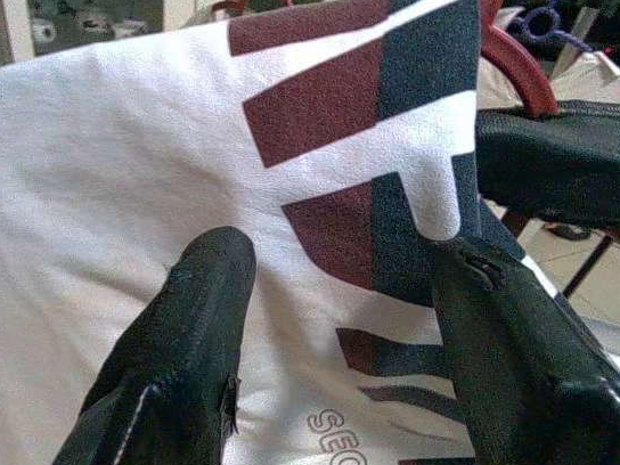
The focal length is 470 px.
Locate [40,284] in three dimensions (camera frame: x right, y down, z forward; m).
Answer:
(-0.078, 0.015, 0.132)

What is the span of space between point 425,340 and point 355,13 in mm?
79

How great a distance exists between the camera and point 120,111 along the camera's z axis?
0.11 metres

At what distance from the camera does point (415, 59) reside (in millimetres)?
98

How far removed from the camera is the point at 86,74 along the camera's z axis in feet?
0.37

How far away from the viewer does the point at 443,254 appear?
0.295 ft

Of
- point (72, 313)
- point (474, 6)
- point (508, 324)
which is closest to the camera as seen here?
point (508, 324)

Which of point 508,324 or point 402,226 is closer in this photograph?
point 508,324

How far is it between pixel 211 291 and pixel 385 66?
2.42 inches

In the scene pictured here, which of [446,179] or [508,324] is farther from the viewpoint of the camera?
[446,179]

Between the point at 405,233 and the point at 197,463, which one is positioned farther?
the point at 405,233

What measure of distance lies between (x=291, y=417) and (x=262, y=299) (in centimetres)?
4.4

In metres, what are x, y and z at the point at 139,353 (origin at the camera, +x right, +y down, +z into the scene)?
(-0.023, 0.017, 0.063)

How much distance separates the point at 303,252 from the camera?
0.375ft

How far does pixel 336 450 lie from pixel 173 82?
11.6 cm

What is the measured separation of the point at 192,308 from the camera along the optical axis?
0.229 feet

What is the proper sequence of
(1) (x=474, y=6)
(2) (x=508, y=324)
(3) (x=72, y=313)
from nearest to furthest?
(2) (x=508, y=324), (1) (x=474, y=6), (3) (x=72, y=313)

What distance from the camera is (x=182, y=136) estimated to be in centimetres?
10.9

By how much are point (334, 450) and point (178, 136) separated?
0.340ft

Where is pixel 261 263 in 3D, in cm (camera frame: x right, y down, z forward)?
(-1.2, 0.8, 11.4)

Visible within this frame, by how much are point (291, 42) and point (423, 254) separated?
0.06 metres

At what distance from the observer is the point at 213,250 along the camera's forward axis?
8.7cm

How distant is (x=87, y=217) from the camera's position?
0.12 metres
